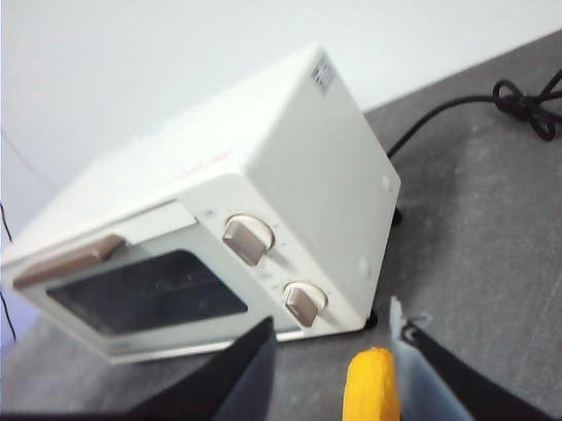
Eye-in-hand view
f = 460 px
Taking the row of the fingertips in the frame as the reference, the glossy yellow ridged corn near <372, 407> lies below it.
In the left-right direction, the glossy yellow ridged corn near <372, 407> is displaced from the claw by 1.0 inches right.
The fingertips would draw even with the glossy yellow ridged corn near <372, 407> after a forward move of 5.6 inches.
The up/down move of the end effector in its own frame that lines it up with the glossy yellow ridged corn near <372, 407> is 6.0 inches down.
